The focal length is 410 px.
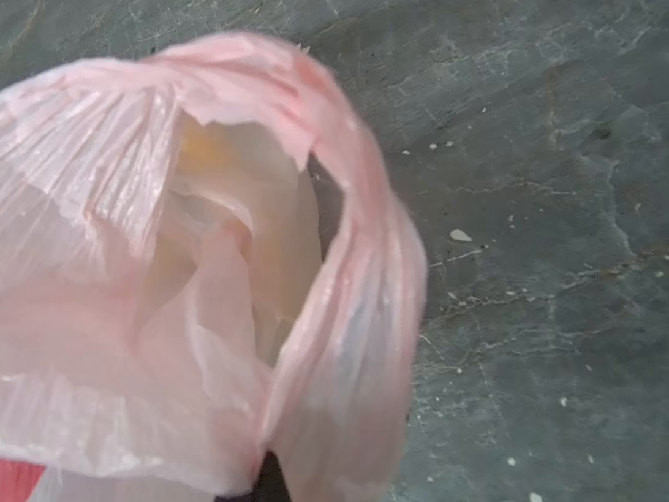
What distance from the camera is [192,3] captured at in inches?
11.97

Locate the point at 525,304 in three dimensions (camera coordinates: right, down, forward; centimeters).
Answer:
(8.1, 2.2, 20.2)

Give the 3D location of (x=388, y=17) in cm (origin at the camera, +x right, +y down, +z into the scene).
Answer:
(3.0, -13.1, 25.2)

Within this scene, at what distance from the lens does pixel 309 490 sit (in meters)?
0.107

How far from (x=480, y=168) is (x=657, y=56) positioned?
0.082 metres

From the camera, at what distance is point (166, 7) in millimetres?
312

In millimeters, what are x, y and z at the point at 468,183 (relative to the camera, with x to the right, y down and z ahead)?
(63, -32, 219)

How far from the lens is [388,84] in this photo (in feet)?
0.797

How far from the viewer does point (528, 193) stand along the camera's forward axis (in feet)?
0.693

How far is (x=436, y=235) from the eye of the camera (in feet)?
0.714

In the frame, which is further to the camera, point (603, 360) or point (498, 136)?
point (498, 136)

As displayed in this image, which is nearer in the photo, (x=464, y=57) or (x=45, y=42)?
(x=464, y=57)

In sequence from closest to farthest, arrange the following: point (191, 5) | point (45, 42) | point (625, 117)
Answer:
point (625, 117)
point (191, 5)
point (45, 42)

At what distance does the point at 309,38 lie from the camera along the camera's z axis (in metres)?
0.265

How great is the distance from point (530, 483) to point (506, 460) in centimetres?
1.0

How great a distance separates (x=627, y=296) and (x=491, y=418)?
7.1cm

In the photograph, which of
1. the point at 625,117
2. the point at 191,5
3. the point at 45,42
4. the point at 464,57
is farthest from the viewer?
the point at 45,42

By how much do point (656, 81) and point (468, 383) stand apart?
14.8 centimetres

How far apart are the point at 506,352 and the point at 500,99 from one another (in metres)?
0.116

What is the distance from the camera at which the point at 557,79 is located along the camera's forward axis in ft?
0.719

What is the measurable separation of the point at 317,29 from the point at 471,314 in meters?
0.187

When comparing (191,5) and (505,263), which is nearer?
(505,263)

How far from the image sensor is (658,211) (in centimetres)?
19.8
